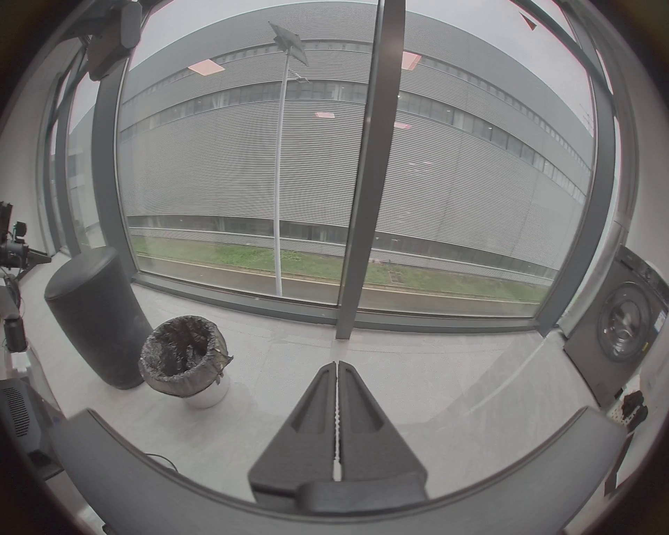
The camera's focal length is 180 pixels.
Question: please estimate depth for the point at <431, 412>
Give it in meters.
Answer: 0.483

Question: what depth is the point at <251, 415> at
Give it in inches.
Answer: 17.4

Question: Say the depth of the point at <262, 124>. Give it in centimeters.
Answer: 53.5

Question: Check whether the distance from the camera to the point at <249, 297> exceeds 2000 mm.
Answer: nope

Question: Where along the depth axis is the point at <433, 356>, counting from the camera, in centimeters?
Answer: 70.4

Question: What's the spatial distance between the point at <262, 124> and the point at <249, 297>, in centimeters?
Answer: 77.4

